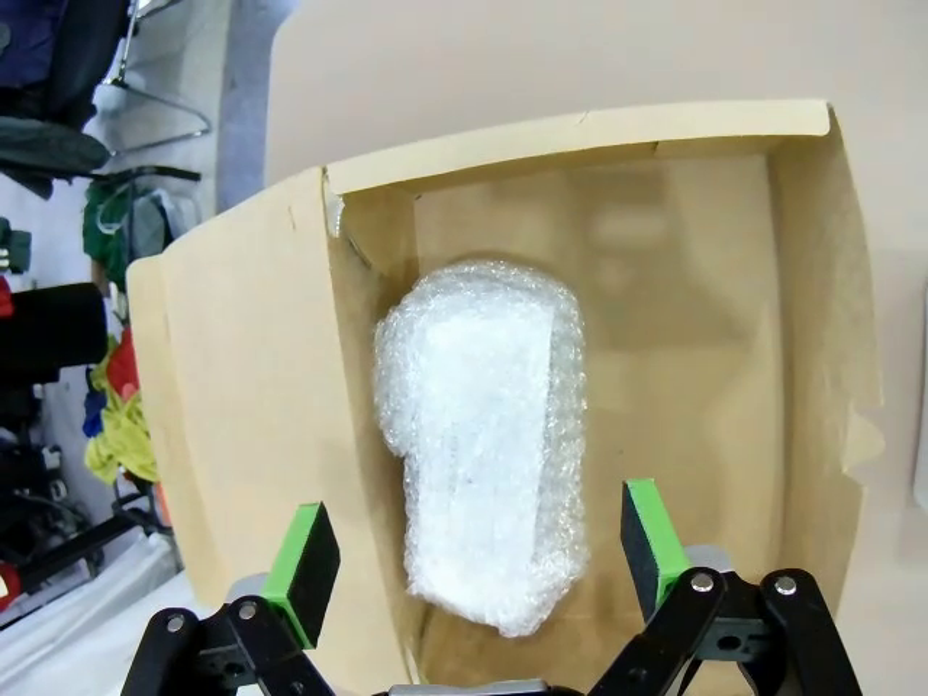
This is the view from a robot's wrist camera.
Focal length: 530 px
Measure the width of the wrapped clock seen at 486,421 from the image. (in cm) No need to be exact. Just the number. 8
the depth at the wrapped clock seen at 486,421 (cm)? No need to be exact. Just the number. 18
